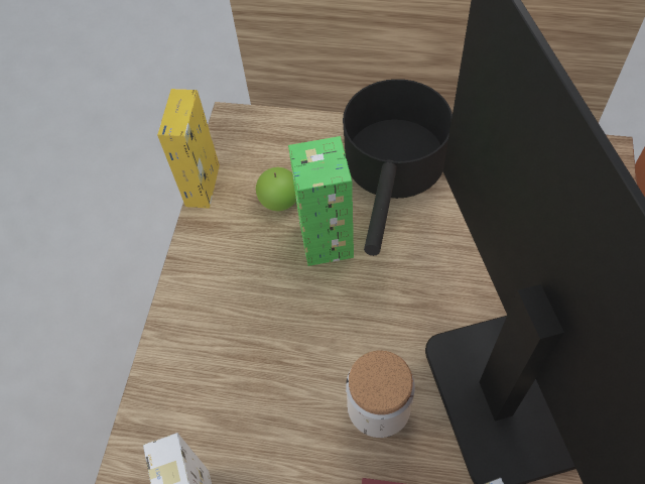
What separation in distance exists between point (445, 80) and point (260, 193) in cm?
52.8

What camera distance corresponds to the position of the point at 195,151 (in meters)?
1.005

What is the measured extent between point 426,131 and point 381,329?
0.371m

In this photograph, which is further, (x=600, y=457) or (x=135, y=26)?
(x=135, y=26)

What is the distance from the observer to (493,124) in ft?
2.357

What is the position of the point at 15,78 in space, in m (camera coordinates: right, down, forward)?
(-1.138, -0.607, 2.542)

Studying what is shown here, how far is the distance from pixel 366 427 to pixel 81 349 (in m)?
1.324

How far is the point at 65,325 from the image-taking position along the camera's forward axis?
2004mm

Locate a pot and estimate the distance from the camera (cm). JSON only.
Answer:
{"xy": [395, 135], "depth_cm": 115.9}

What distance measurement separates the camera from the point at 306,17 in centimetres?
129.2

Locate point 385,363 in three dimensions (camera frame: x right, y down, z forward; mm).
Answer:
(77, 149, 843)

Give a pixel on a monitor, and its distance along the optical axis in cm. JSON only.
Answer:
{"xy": [552, 243], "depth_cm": 64.6}

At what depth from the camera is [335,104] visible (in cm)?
148.4

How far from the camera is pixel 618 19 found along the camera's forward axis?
118.8cm

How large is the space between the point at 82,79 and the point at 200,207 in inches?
65.56

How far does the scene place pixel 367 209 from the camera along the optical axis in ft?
3.575

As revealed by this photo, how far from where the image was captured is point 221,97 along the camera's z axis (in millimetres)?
2440

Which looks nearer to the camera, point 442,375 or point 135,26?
point 442,375

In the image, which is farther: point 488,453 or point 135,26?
point 135,26

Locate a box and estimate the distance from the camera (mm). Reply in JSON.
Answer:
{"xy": [324, 200], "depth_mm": 901}
